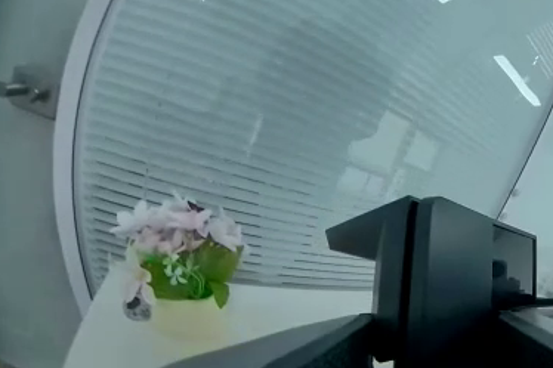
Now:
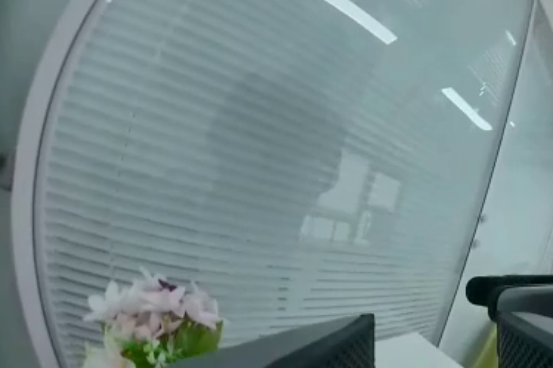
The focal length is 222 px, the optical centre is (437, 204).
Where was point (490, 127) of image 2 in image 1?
[538, 103]
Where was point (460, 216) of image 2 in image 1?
[493, 187]
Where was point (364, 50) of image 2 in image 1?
[417, 5]
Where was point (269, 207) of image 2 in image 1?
[308, 150]
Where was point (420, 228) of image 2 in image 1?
[451, 192]
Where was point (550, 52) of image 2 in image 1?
out of view
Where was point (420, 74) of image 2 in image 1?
[473, 36]
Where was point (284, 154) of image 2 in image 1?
[328, 100]
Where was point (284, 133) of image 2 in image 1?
[330, 80]
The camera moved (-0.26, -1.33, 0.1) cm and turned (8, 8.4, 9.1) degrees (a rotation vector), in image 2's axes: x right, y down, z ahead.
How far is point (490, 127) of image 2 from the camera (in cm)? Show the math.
Same point in image 1: (538, 103)
Lens distortion: too large to triangulate
Depth: about 76.9 cm
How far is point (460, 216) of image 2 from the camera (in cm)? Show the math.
Same point in image 1: (493, 187)
Lens distortion: small
Without the rotation = (493, 187) rotated by (-8, -8.4, -9.1) degrees = (458, 212)
Parallax in y = 212 - 216 = -4 px, too small to triangulate
Depth: about 74.4 cm
